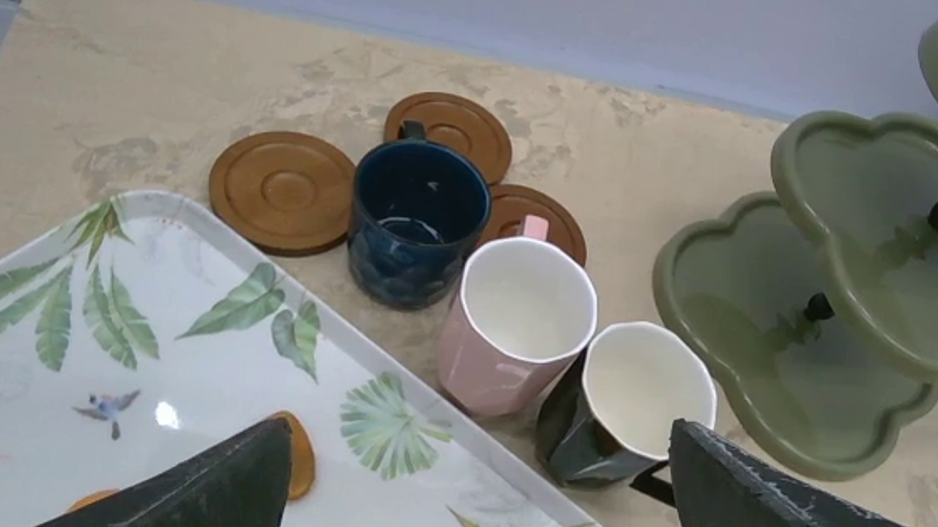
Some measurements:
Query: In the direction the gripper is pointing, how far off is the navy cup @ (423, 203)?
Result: 29.2 cm.
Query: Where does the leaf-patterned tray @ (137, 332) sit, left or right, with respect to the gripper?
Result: Left.
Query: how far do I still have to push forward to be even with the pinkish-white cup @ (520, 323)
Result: 17.2 cm.
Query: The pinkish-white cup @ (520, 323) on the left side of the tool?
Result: No.
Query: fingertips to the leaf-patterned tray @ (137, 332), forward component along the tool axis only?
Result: 18.3 cm.
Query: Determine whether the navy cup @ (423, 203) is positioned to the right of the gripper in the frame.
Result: No.
